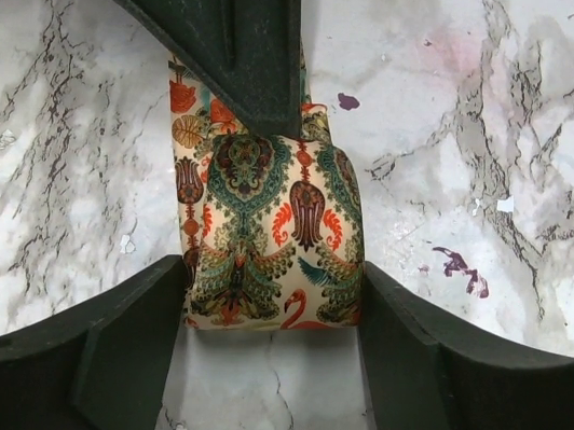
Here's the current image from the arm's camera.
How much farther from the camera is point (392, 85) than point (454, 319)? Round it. 9 cm
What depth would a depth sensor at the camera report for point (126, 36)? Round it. 19 cm
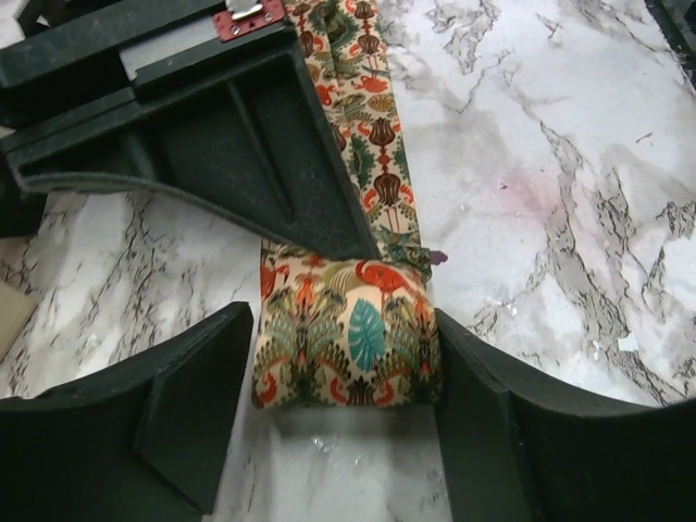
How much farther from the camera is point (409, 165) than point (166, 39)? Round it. 8 cm
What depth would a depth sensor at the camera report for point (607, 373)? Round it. 15 cm
